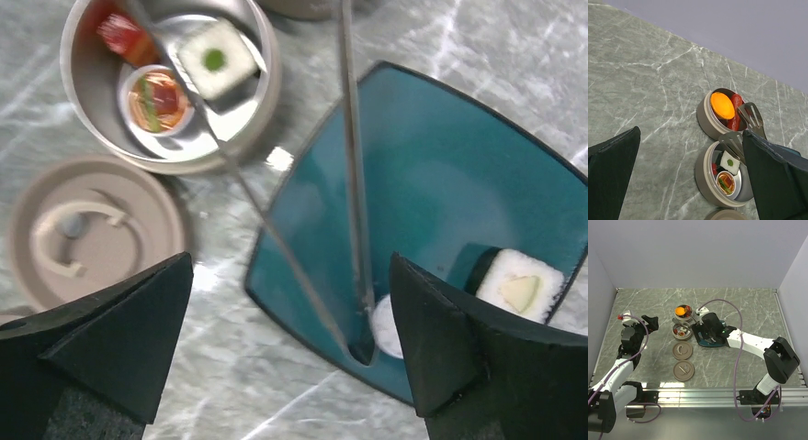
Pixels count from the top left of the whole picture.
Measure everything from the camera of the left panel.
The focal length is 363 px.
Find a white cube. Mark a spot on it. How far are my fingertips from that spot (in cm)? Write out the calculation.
Where the fingertips would meet: pixel (288, 263), depth ≈ 14.9 cm
White cube: pixel (519, 285), depth ≈ 20.7 cm
Forward = object depth - fingertip depth = 20.7 - 14.9 = 5.8 cm
Right of the fingertips ≈ 13.2 cm
Down from the fingertips ≈ 2.0 cm
Straight-line distance = sqrt(forward^2 + right^2 + down^2) = sqrt(5.8^2 + 13.2^2 + 2.0^2) = 14.6 cm
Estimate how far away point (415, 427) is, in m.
0.24
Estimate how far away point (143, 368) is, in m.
0.11
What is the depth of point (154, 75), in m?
0.21
